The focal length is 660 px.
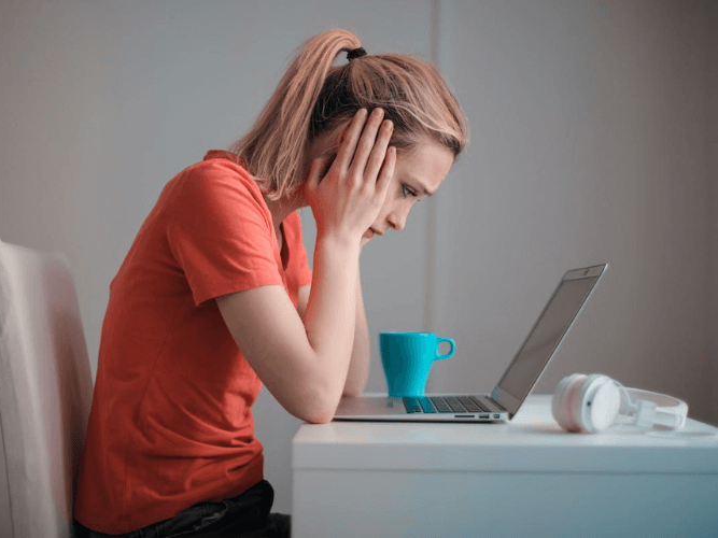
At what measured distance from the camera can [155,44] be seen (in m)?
1.92

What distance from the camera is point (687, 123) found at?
187 centimetres

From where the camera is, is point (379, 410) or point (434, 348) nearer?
point (379, 410)

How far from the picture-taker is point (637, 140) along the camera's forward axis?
1.89m

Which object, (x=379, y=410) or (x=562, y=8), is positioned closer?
(x=379, y=410)

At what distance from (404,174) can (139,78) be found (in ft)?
4.06

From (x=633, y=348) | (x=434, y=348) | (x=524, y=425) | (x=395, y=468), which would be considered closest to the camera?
(x=395, y=468)

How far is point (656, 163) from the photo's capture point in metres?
1.88

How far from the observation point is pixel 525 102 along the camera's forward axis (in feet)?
6.38

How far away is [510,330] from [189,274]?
1.31 meters

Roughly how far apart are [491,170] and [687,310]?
0.67 meters

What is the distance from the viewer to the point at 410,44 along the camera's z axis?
1949 mm

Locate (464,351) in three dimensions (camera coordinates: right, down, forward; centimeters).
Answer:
(31, 24, 195)

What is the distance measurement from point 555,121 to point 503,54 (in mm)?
249

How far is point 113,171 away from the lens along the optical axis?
1907mm

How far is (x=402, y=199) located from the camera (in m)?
1.02

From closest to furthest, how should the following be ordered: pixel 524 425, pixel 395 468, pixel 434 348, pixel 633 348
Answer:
pixel 395 468 → pixel 524 425 → pixel 434 348 → pixel 633 348

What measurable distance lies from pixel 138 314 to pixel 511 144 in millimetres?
1374

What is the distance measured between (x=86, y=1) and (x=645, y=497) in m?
1.93

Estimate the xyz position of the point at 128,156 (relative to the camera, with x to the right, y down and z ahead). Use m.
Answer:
(-0.67, -0.33, 1.91)

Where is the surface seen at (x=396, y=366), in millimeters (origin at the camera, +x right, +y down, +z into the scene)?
(60, 155, 1052)

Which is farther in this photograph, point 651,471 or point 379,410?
point 379,410

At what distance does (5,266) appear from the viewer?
75 cm
